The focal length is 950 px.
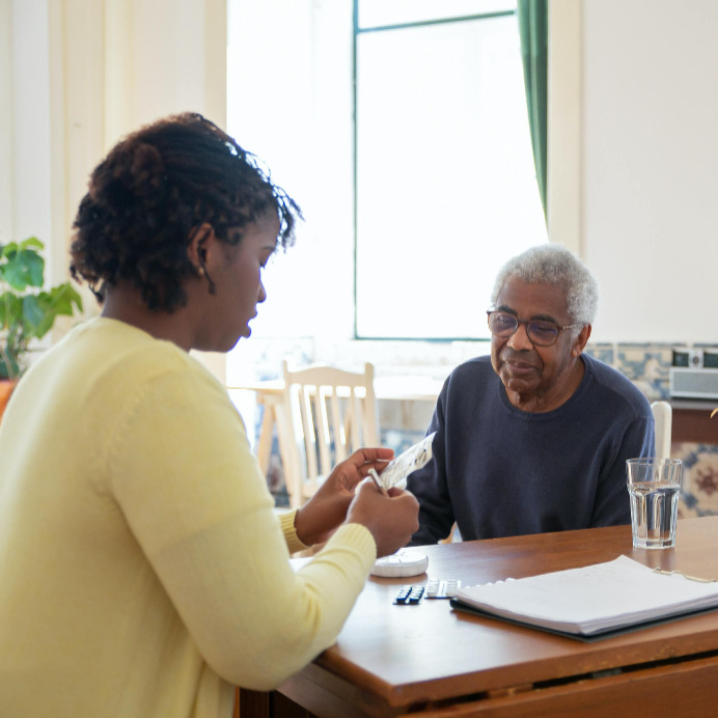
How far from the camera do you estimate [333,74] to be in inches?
223

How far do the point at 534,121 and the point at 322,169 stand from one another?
1.64 m

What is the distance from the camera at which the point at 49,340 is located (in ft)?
13.7

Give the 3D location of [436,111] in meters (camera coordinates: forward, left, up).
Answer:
(5.35, -0.44, 1.39)

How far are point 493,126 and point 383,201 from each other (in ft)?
2.57

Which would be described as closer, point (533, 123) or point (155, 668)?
point (155, 668)

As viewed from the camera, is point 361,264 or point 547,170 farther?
point 361,264

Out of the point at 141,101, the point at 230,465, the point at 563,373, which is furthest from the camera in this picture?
the point at 141,101

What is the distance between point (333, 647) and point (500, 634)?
0.19 metres

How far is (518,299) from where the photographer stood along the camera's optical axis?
1.89 meters

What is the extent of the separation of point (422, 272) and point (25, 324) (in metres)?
2.42

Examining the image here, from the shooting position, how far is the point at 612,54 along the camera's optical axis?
12.8ft

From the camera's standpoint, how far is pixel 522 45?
4492 mm

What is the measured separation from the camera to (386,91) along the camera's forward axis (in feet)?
18.1

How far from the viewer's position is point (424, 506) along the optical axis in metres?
1.95

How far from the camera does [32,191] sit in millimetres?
4168

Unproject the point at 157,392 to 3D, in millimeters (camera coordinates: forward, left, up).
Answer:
(891, 189, -32)

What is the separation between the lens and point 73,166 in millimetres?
4066

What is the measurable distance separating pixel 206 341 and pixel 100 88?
10.9 ft

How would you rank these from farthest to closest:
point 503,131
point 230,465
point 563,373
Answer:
point 503,131 > point 563,373 > point 230,465

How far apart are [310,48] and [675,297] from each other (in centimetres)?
293

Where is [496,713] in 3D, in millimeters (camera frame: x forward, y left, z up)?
(930, -135, -347)

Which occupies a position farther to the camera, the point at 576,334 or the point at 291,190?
the point at 291,190
